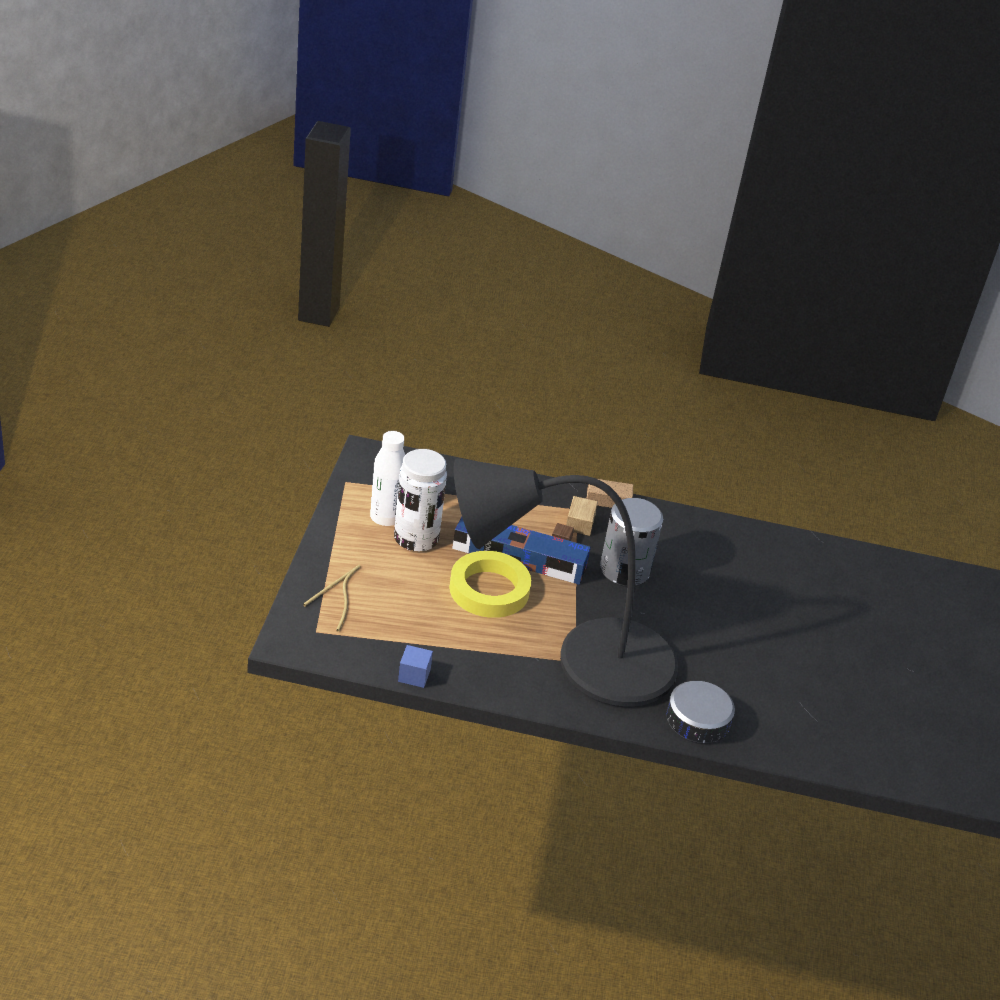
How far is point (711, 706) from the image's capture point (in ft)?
6.677

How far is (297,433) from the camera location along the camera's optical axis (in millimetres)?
3878

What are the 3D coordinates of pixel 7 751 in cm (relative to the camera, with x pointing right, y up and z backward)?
(-94.1, -48.1, -300.1)

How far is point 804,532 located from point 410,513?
620 millimetres

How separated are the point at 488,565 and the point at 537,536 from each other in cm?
8.4

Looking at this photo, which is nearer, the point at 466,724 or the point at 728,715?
the point at 728,715

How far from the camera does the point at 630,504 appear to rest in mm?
2221

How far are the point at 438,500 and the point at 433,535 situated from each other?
0.064 m

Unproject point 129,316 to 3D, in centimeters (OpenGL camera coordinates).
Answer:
(-98.8, 48.9, -418.7)

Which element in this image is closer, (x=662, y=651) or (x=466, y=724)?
(x=662, y=651)

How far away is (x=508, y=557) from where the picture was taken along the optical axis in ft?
7.325

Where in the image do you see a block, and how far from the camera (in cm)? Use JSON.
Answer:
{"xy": [415, 666], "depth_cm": 202.9}

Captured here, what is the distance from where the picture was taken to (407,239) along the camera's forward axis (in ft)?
15.327

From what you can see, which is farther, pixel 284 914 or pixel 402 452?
pixel 284 914

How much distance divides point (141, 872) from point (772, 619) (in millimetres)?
1290

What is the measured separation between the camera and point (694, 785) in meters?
3.138

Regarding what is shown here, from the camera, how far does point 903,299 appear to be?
404.0 cm

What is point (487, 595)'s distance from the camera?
2166 millimetres
